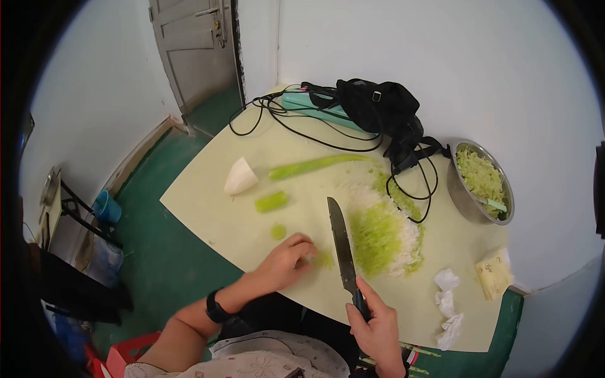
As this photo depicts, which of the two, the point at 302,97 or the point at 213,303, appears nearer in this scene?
the point at 213,303

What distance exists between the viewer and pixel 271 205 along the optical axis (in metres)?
0.376

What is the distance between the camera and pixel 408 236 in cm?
34.7

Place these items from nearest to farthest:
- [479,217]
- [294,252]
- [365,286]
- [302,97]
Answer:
1. [365,286]
2. [294,252]
3. [479,217]
4. [302,97]

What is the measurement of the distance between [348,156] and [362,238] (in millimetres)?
221

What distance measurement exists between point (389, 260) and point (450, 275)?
17.4 centimetres

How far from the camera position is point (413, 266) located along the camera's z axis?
35.1 cm

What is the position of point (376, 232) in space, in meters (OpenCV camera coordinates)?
(0.119, 0.082, 0.359)

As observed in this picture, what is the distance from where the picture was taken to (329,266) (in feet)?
1.148

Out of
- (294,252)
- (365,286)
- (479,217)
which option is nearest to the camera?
(365,286)

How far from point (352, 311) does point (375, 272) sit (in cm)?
13.2

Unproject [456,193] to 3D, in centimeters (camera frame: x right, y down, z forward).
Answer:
(37.0, 0.7, 40.9)

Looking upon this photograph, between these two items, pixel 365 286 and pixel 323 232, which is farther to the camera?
pixel 323 232

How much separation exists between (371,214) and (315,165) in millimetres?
175

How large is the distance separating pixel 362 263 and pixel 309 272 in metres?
0.103

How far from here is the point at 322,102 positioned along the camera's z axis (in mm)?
521

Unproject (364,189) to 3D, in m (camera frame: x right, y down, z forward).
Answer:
(0.109, -0.003, 0.421)

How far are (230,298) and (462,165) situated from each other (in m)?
0.654

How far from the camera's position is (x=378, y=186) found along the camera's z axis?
447 mm

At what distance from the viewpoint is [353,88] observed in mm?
354

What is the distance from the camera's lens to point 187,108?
46.03 inches

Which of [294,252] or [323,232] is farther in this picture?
[323,232]

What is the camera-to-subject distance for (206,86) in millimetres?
850
